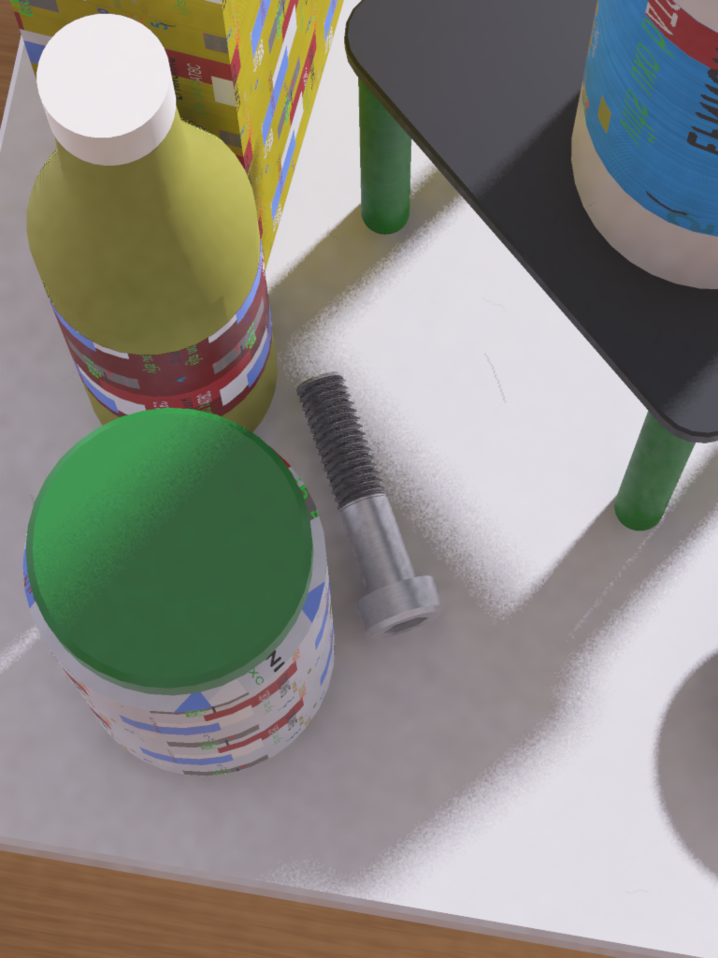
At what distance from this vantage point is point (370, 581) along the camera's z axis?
2.504 ft

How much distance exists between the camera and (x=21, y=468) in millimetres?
791

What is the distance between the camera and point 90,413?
795 mm

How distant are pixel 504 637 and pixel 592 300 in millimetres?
144

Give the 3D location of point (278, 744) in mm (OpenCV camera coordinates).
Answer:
(-24, 78, 748)

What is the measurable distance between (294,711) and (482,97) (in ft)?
0.589

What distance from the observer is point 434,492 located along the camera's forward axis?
2.584ft

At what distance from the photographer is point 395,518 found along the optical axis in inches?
30.93

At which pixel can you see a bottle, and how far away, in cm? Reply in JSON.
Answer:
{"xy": [147, 235], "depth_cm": 62.7}

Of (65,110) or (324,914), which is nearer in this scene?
(65,110)

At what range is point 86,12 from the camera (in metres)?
0.631

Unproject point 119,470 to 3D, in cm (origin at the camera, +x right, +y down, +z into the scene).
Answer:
(-6.0, -0.2, 64.0)

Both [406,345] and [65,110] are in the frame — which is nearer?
[65,110]

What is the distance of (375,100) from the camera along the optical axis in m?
0.705

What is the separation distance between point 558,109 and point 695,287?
61 mm

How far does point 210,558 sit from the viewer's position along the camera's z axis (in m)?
0.634

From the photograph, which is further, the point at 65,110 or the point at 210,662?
the point at 210,662

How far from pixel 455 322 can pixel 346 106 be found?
81 mm
